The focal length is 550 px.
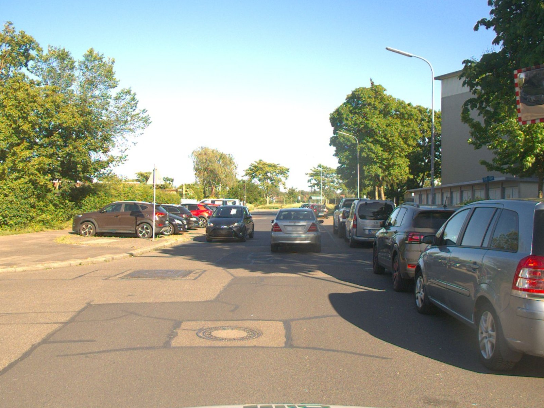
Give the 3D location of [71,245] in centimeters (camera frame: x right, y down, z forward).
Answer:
(-727, 144, 1976)

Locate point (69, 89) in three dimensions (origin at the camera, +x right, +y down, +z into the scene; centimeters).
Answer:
(-1242, -666, 3328)

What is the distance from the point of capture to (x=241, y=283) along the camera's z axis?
10765 mm

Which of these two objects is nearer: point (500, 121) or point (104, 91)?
point (500, 121)

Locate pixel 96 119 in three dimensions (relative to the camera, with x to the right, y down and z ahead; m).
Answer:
(-9.89, -4.55, 30.68)

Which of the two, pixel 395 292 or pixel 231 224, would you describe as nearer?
pixel 395 292

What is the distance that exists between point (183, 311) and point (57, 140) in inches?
900

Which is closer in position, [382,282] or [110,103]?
[382,282]

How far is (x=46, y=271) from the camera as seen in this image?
43.4 ft

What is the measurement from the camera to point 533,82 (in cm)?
961

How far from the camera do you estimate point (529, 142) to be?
22011 millimetres

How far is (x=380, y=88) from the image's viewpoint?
200 feet

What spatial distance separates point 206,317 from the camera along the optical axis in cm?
739

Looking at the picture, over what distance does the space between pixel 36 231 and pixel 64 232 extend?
1325 millimetres

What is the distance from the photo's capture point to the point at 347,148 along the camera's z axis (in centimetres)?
6335

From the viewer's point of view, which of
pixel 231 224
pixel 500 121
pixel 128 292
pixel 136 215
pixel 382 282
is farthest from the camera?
pixel 136 215

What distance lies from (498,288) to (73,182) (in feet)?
90.7

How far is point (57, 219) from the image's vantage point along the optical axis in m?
29.1

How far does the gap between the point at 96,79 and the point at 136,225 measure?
37.0 feet

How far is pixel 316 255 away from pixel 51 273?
7.85 m

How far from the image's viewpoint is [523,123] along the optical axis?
9.77 meters

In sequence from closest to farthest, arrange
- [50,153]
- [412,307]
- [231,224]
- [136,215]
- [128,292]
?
[412,307] → [128,292] → [231,224] → [136,215] → [50,153]

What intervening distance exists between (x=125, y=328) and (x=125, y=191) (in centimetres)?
3247
